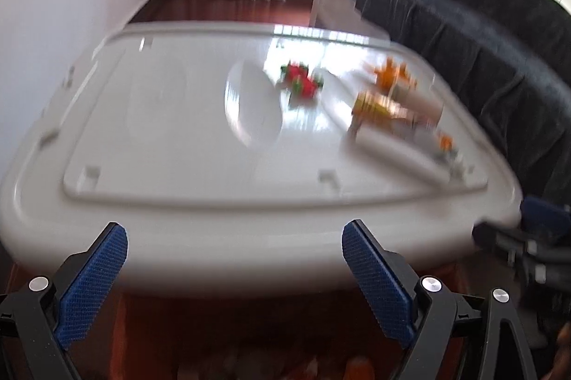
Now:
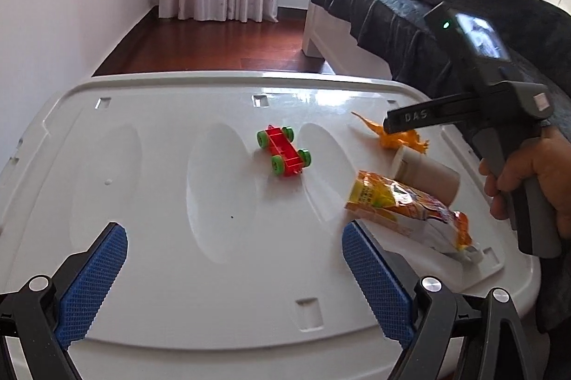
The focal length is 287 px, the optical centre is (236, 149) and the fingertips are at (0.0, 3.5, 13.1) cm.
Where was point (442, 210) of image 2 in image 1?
[428, 122]
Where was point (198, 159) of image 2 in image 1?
[233, 82]
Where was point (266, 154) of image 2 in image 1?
[288, 81]
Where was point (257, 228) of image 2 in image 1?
[284, 127]
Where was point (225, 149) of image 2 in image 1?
[254, 77]
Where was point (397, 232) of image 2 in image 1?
[392, 136]
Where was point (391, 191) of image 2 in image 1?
[386, 105]
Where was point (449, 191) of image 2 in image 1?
[434, 115]
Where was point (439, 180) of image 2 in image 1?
[426, 106]
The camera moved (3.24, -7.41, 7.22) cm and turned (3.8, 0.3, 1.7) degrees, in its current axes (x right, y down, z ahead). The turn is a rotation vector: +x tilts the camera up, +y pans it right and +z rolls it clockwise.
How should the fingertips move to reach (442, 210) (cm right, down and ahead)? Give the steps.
In image 1: (428, 122)
Lens distortion: too large to triangulate
Depth by eye ≈ 20.6 cm
Right of the camera ≈ 18.7 cm
Down from the camera ≈ 5.6 cm
Offset = (right, down, depth) − fingertips = (18.7, 5.6, 20.6) − (0.0, 3.5, 13.1) = (18.7, 2.1, 7.5) cm
Between the fingers? no
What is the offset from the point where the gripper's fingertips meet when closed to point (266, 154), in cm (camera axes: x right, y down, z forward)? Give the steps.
In image 1: (288, 81)
Lens distortion: small
Corrected for the turn = (288, 81) rotated by (-3.8, -0.3, -1.7) degrees = (284, 99)
Disparity in y = 99 − 154 = -55 px
Pixels from centre = 99 − 149 = -50 px
Depth = (focal length × move down − pixels from centre × move ahead) / disparity = (287 × (-7.41) − (-50) × 7.22) / (-55) = (-2126.67 − (-361)) / (-55) = -1765.67 / (-55) = 32.1 cm
Right of the camera = (x − centre x) × depth / focal length = (266 − 236) × 32.1 / 287 = 3.4 cm
Down from the camera = (y − centre y) × depth / focal length = (154 − 149) × 32.1 / 287 = 0.6 cm
Offset = (right, down, depth) − fingertips = (3.4, 0.6, 32.1) − (0.0, 3.5, 13.1) = (3.4, -2.9, 19.0) cm
Between the fingers? no
